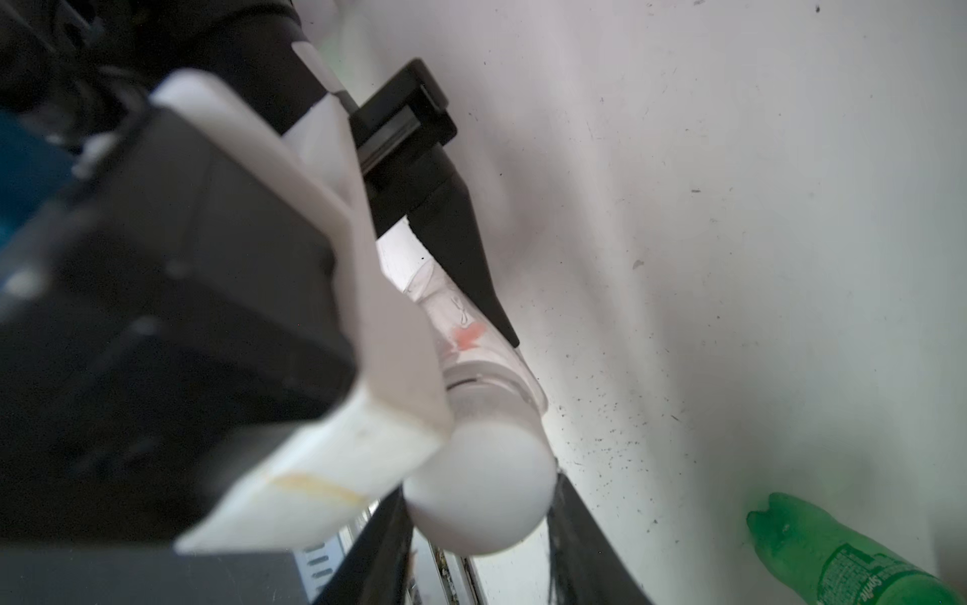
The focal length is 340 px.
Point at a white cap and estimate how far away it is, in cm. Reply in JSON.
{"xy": [478, 494], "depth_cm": 8.1}
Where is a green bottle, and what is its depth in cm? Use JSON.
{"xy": [824, 559], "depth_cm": 23.8}
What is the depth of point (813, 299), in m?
0.304
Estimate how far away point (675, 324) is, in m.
0.300
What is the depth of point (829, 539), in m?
0.246
